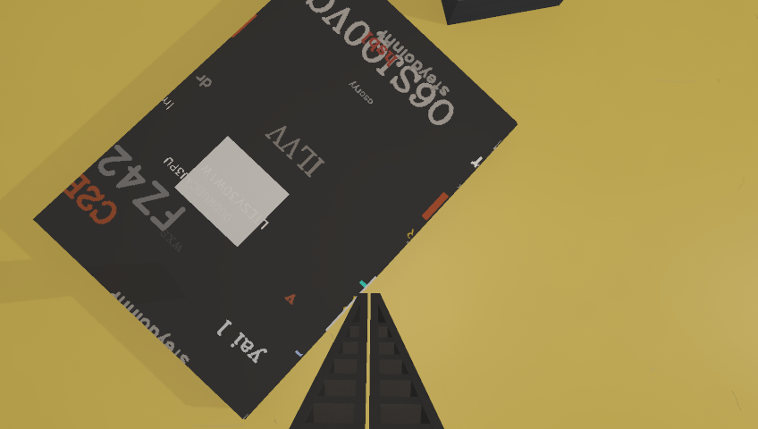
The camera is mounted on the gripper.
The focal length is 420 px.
the book at [276, 186] left-right relation to gripper: Left.
up-down alignment to the book at [276, 186], tool frame: 0.035 meters up.
the spot at pixel [33, 113] in-plane gripper correction: 0.166 meters to the left and 0.068 meters up.
pre-approach gripper alignment for the spot at pixel [755, 165]: 0.217 meters to the right and 0.038 meters up.
jaw tip to the spot at pixel [451, 256] distance: 0.076 meters.
